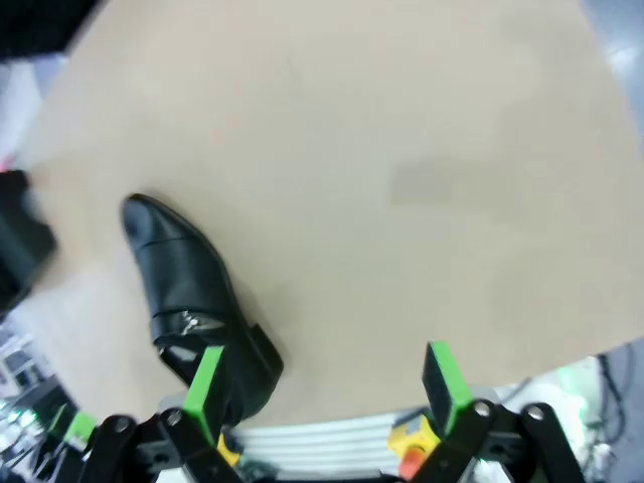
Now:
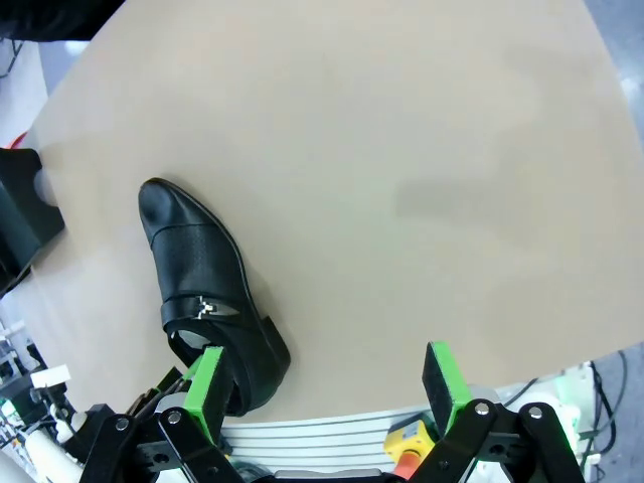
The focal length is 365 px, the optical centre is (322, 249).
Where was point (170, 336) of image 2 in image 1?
[160, 352]
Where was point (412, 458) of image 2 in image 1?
[416, 454]
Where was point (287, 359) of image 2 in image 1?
[279, 366]
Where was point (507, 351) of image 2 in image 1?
[502, 351]
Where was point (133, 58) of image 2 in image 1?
[104, 74]
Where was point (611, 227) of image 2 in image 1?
[607, 219]
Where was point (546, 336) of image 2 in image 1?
[542, 334]
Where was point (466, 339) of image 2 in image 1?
[458, 340]
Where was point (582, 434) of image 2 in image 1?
[589, 424]
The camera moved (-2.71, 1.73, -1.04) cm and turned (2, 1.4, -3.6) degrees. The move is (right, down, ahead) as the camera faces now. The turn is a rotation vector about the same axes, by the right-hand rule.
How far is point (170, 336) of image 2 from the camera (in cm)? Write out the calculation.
Match in image 1: (160, 352)
Lens distortion: too large to triangulate
Estimated depth ≈ 34.7 cm
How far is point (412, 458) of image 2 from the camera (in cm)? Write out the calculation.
Match in image 1: (416, 454)
Lens distortion: too large to triangulate
Estimated depth ≈ 48.8 cm
